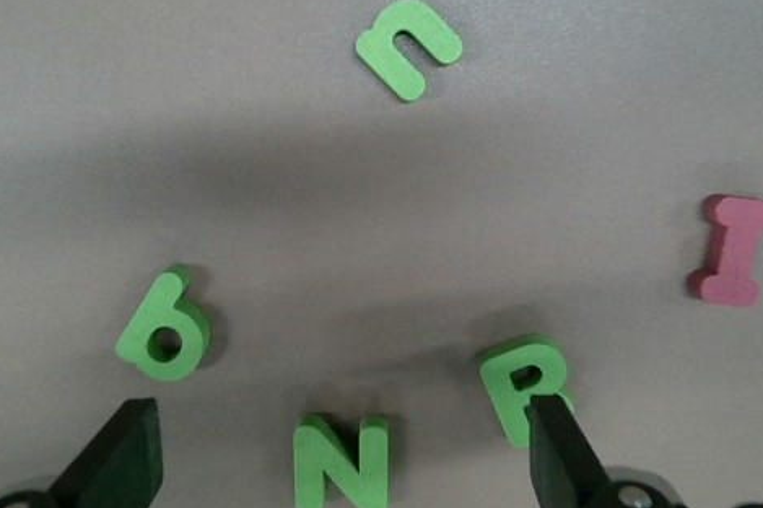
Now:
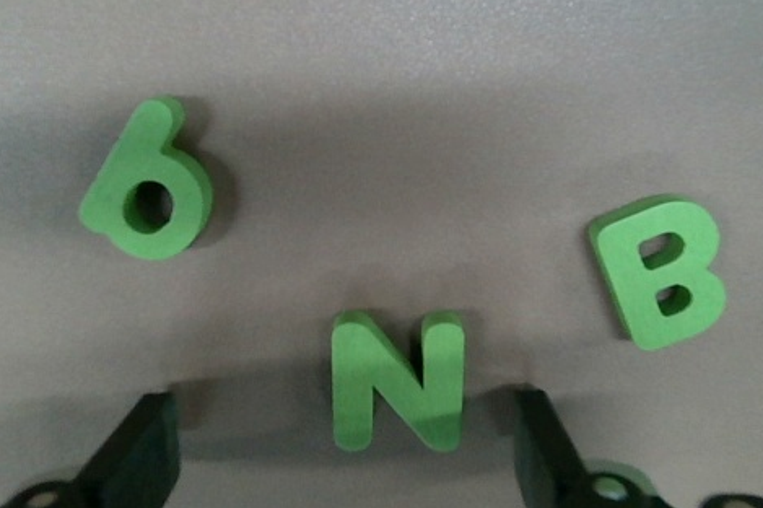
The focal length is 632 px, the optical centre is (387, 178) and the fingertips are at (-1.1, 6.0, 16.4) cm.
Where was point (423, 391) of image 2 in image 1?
[359, 473]
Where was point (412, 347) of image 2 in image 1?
[351, 441]
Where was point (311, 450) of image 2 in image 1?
out of view
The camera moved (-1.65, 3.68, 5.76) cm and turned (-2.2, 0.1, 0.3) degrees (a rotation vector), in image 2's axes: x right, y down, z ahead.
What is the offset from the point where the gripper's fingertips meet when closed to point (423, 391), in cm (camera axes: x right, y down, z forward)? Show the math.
Same point in image 1: (359, 473)
Lens distortion: small
Without the rotation = (359, 473) rotated by (2.2, -0.1, -0.3) degrees = (360, 444)
Parallax in x = 360 - 423 = -63 px
Pixels from centre = 360 - 387 = -27 px
Depth = (focal length * move right - pixels from centre * move ahead) / parallax = (632 * (-1.65) - (-27) * 5.76) / (-63) = (-1042.8 - (-155.52)) / (-63) = -887.28 / (-63) = 14.1 cm
Right of the camera = (x - centre x) * depth / focal length = (423 - 387) * 14.1 / 632 = 0.8 cm
Down from the camera = (y - centre y) * depth / focal length = (391 - 178) * 14.1 / 632 = 4.8 cm
From the fingertips = (right, down, depth) - fingertips = (0.8, 4.8, 14.1) - (-1.1, 6.0, 16.4) = (1.9, -1.2, -2.3) cm
If I closed now, would that point be between the fingertips? maybe
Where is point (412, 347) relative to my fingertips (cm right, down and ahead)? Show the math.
Same point in image 1: (351, 441)
Lens distortion: small
Without the rotation = (351, 441) rotated by (2.2, -0.1, -0.3) degrees = (352, 413)
Parallax in y = 413 - 347 = 66 px
Pixels from centre = 413 - 178 = 235 px
Depth = (focal length * move down - pixels from centre * move ahead) / parallax = (632 * 3.68 - 235 * 5.76) / 66 = (2325.76 - 1353.6) / 66 = 972.16 / 66 = 14.7 cm
Right of the camera = (x - centre x) * depth / focal length = (412 - 387) * 14.7 / 632 = 0.6 cm
Down from the camera = (y - centre y) * depth / focal length = (347 - 178) * 14.7 / 632 = 3.9 cm
From the fingertips = (right, down, depth) - fingertips = (0.6, 3.9, 14.7) - (-1.1, 6.0, 16.4) = (1.7, -2.1, -1.7) cm
If I closed now, would that point be between the fingertips? no
